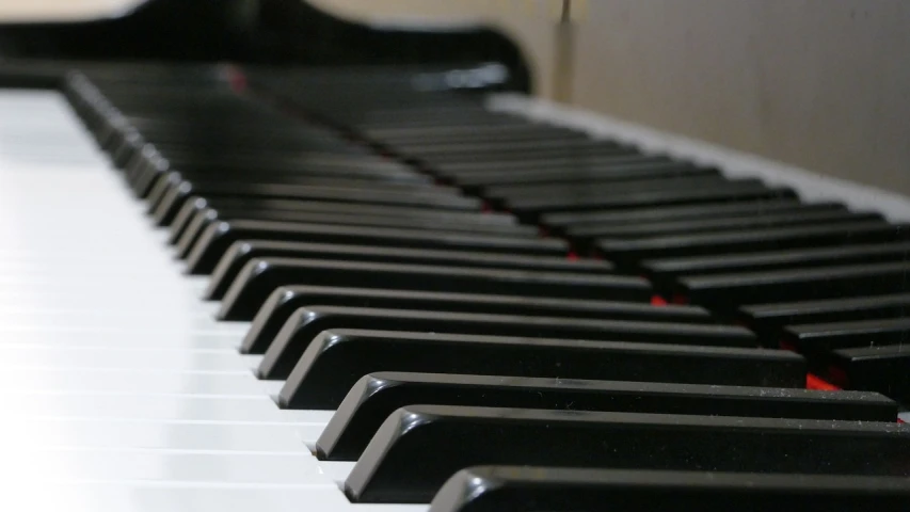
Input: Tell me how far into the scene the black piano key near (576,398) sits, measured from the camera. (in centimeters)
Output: Approx. 35.2 cm
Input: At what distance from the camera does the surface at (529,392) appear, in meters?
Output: Approx. 0.350 m
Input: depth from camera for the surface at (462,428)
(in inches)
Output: Approx. 12.8 in
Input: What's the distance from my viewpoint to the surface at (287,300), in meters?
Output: Approx. 0.427 m
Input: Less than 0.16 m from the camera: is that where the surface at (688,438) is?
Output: Nope
